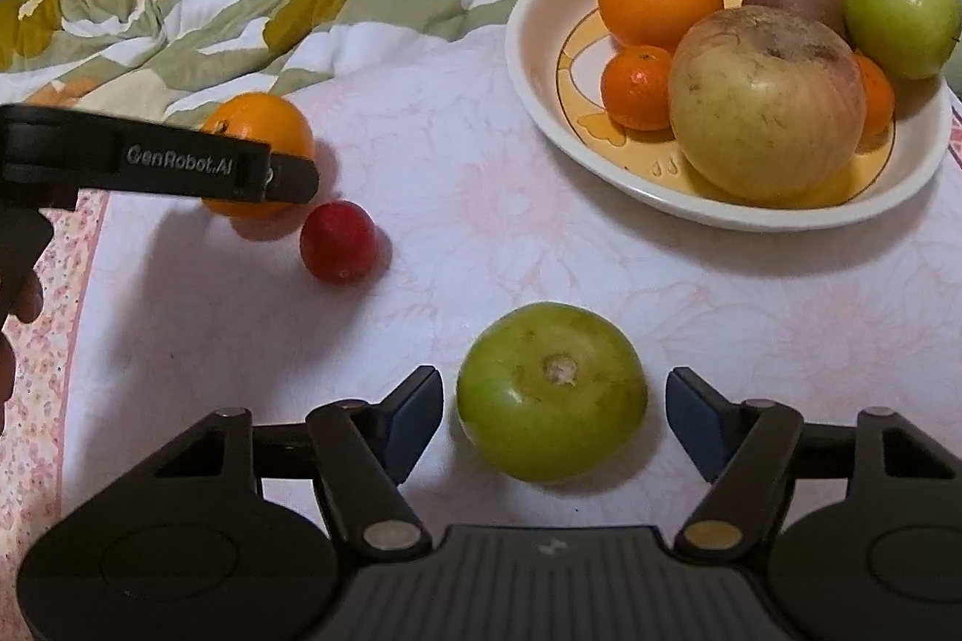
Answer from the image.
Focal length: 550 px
To fit around the green apple at 552,393, the fingers should spread 1.9 inches.
The image puts the plate at a depth of 9.9 inches.
